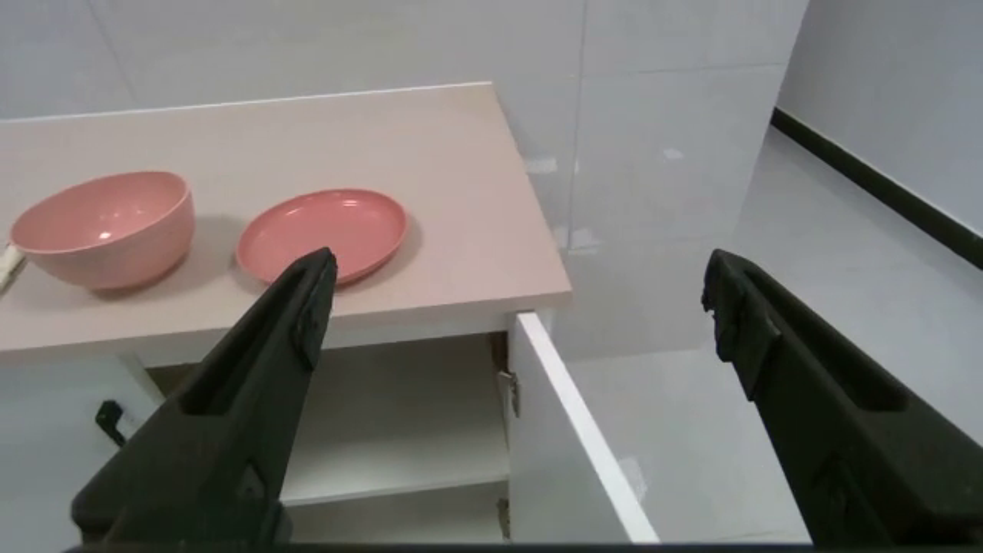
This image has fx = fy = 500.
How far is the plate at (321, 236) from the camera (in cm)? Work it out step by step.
Actual span: about 16.3 cm
Edges: (240, 236), (403, 236)
Apparent span = 403 - 240 = 163 px
Depth = focal length * actual span / apparent span = 500 * 16.3 / 163 = 50.0 cm
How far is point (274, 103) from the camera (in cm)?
85.3
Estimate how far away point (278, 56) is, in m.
0.838
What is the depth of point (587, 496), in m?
0.362
